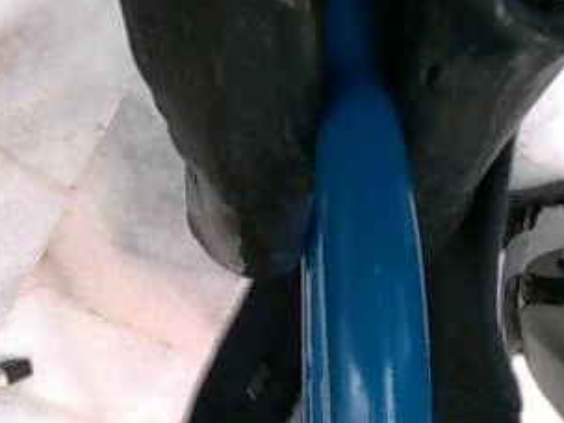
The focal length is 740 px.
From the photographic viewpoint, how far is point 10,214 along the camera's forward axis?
862 millimetres

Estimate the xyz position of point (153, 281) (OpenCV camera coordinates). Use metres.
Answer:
(-0.153, 0.082, 0.869)

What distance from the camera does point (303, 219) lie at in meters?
0.076

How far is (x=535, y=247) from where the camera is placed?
0.474 meters

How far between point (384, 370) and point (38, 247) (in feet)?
2.811

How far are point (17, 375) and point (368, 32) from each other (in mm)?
917

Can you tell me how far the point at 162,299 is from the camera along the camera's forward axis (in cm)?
87.4

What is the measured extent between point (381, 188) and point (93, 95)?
0.802m

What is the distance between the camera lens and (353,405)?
0.214 ft

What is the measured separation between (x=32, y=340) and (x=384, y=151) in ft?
2.962

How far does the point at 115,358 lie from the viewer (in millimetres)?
894

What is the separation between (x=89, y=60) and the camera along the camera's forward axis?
81.9 cm

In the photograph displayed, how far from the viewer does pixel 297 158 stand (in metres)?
0.070

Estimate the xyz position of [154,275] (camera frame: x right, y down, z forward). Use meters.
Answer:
(-0.150, 0.075, 0.868)

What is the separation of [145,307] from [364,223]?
83.8cm

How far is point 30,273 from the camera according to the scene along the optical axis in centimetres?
87.6

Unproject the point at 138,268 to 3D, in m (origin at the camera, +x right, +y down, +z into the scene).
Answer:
(-0.169, 0.066, 0.867)

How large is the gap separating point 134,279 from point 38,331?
0.469ft
